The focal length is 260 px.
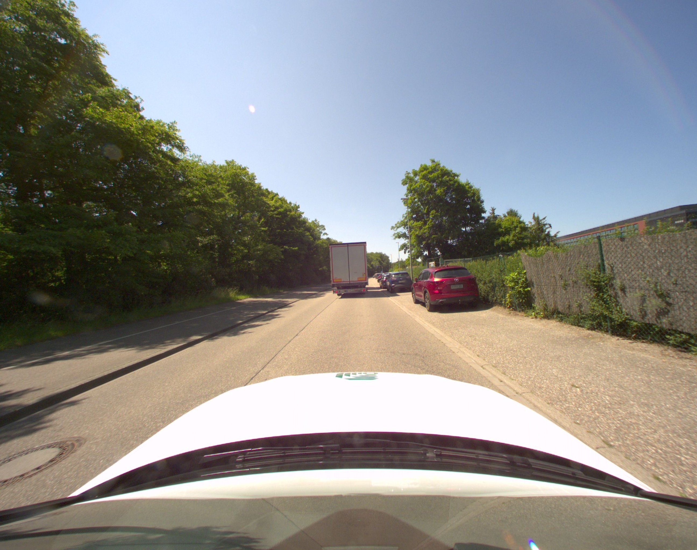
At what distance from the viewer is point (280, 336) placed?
7001 millimetres

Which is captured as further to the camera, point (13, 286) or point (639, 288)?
point (13, 286)

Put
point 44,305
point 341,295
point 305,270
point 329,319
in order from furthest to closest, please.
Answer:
1. point 305,270
2. point 341,295
3. point 44,305
4. point 329,319

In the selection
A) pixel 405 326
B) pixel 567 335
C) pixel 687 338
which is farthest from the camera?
pixel 405 326

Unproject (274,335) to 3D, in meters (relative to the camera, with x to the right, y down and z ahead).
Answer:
(-2.14, 1.66, 7.09)

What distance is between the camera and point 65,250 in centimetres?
823

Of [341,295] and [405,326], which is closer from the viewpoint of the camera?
[405,326]

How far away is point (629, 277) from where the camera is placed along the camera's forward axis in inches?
174

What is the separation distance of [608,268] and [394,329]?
4507mm

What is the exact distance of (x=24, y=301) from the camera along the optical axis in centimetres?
992

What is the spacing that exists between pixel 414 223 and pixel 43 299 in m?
30.3

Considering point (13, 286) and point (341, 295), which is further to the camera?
point (341, 295)

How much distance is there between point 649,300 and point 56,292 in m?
17.8

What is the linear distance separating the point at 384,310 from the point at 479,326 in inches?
181

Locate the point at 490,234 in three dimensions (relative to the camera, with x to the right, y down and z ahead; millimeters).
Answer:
(16094, -4589, 30701)

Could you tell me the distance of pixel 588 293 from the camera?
5.18 m

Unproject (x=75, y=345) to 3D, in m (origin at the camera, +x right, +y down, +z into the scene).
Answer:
(-7.41, 1.91, 6.96)

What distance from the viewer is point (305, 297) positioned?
21711mm

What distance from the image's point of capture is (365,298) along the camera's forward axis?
16872mm

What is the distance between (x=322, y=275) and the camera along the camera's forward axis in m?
56.9

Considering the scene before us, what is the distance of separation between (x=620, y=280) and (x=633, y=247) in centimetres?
61

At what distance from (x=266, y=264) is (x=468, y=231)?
23700 mm

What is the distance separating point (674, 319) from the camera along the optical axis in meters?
3.80
